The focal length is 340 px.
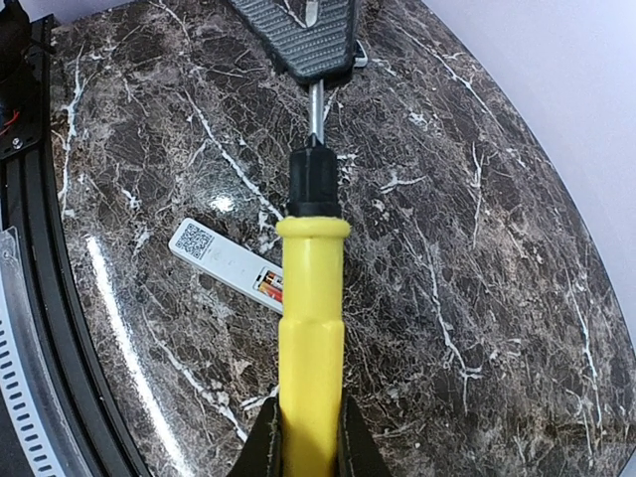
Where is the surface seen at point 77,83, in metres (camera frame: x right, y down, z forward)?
(-0.311, -0.208, 0.351)

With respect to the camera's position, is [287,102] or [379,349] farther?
[287,102]

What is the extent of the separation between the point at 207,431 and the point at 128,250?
18.6cm

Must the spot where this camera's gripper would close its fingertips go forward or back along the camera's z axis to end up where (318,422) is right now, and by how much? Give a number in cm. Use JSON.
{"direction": "back", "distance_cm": 1.8}

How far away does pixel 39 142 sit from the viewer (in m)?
0.31

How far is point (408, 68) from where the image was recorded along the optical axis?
1.553 ft

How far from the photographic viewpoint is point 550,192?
0.46 meters

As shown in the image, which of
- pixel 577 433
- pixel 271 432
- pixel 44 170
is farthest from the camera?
pixel 577 433

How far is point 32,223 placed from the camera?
0.28 m

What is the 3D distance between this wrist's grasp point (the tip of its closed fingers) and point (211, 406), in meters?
0.22

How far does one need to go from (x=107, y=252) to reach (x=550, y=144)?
27.21 inches

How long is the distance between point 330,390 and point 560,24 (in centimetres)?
63.7

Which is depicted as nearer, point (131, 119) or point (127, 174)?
point (127, 174)

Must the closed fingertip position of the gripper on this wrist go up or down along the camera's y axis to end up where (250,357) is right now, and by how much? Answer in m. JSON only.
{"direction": "down", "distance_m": 0.055}

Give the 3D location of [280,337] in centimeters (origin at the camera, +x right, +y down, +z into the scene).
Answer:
(-0.7, 2.5, 8.4)

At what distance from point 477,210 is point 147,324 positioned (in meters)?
0.40

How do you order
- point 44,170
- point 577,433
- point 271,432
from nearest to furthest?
point 271,432, point 44,170, point 577,433

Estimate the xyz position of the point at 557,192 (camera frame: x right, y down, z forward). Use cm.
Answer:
(41.8, -7.9, 46.1)

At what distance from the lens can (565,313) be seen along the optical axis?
38.5 cm

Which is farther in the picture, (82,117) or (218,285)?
(82,117)

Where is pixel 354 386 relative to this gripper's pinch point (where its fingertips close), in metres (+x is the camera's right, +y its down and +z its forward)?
(0.043, 0.088, 0.210)

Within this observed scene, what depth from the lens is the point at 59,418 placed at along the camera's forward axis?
0.23m

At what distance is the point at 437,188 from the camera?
401 millimetres

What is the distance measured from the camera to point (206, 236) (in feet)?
0.99

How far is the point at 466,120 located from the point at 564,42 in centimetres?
24.4

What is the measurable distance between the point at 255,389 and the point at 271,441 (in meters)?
0.24

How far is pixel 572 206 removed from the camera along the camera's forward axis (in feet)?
1.51
